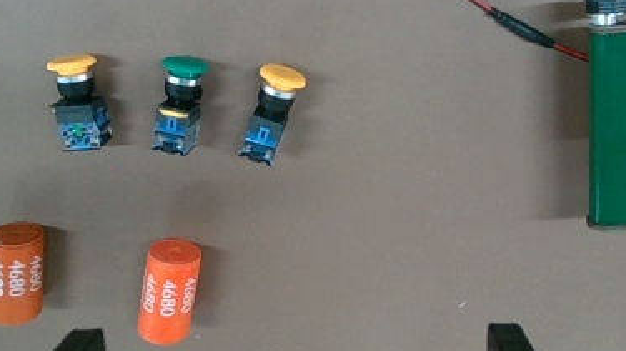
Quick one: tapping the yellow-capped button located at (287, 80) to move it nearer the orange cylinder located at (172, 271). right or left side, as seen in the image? right
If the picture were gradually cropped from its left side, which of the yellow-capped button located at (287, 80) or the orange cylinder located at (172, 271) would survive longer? the yellow-capped button
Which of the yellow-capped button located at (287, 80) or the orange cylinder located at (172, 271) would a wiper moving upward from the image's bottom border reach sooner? the orange cylinder
